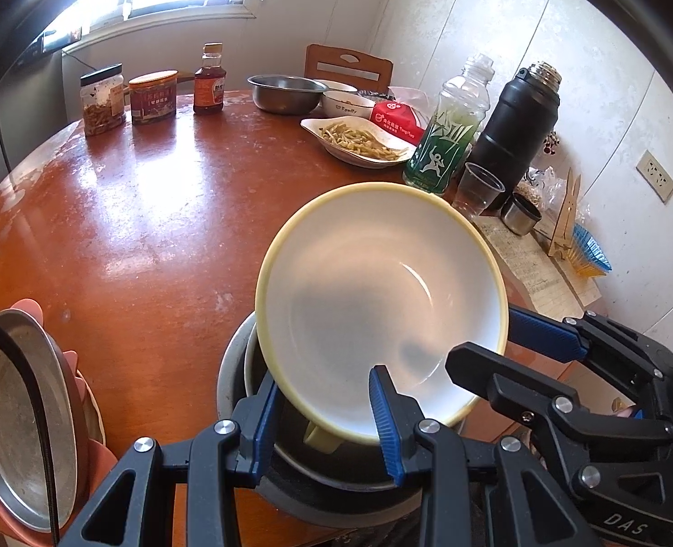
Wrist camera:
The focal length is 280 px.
pixel of the yellow bowl:
(378,302)
green bottle (x, y):
(450,131)
plastic cup pixel:
(479,189)
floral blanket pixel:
Not in view
